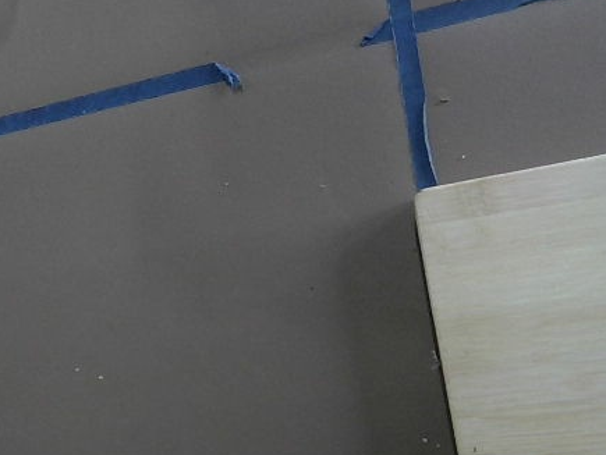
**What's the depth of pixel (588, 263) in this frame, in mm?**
251

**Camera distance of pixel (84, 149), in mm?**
328

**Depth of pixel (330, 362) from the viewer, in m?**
0.291

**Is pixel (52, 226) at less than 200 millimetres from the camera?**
no

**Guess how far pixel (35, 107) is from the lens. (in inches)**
13.2

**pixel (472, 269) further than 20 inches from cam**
no

